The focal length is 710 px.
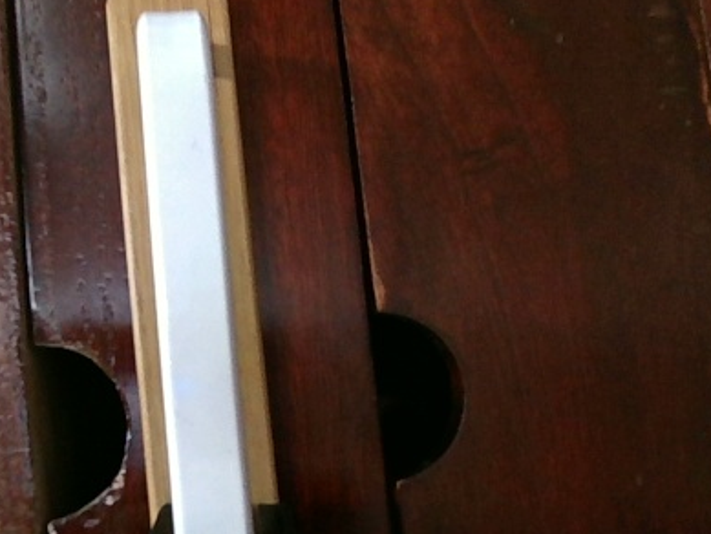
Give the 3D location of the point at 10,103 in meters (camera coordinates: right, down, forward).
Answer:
(-0.083, -0.040, 0.163)

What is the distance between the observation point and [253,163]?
17.3 centimetres

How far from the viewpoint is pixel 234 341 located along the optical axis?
5.54 inches

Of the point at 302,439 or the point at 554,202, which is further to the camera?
the point at 554,202

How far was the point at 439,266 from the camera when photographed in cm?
18.1

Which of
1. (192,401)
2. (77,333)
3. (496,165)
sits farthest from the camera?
(496,165)

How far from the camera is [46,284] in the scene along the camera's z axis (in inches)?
6.33

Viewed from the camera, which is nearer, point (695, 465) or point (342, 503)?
point (342, 503)

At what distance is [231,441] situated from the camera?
0.137 metres

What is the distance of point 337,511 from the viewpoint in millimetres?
169

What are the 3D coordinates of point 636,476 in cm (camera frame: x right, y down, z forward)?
(7.0, 5.3, 18.7)

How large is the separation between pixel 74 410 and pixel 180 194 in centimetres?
6.2

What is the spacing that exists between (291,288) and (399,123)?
0.050m

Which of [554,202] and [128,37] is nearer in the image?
[128,37]

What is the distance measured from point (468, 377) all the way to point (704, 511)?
0.231 feet

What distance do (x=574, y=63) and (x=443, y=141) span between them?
0.140 feet

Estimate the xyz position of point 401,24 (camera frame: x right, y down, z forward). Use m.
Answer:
(0.011, -0.062, 0.186)

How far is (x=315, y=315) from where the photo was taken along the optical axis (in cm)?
17.3

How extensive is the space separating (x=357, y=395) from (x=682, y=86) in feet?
0.396

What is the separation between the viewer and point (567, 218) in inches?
7.48

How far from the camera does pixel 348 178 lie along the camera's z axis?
178mm

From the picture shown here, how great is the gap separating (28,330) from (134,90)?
2.45 inches

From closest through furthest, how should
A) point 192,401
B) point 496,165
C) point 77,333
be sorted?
point 192,401 → point 77,333 → point 496,165
